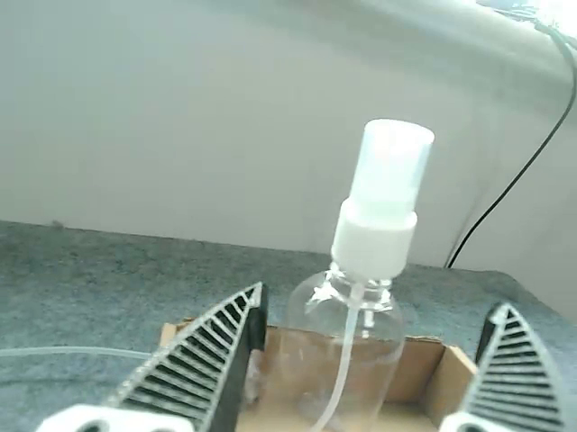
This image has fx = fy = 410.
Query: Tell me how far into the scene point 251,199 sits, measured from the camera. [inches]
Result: Estimated at 15.5 inches.
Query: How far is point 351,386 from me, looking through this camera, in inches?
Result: Somewhere near 5.0 inches.
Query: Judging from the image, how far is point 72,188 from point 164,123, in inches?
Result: They're about 3.7 inches apart.
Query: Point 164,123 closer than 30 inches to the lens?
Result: yes
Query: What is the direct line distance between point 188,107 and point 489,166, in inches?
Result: ~12.9 inches
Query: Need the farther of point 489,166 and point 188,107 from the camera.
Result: Point 489,166.
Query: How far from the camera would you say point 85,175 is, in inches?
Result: Maybe 13.6 inches.
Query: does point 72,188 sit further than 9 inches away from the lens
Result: yes
